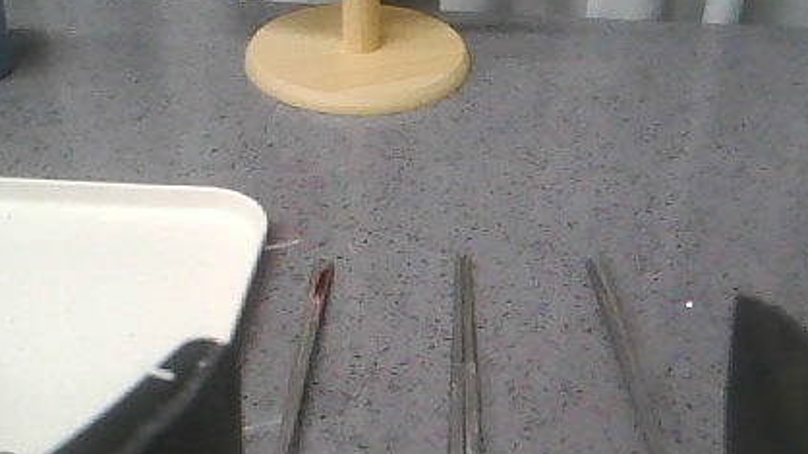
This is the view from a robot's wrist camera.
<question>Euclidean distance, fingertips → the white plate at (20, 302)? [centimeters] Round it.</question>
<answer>36 cm.</answer>
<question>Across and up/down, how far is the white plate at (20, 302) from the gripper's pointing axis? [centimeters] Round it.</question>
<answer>20 cm left / 14 cm down.</answer>
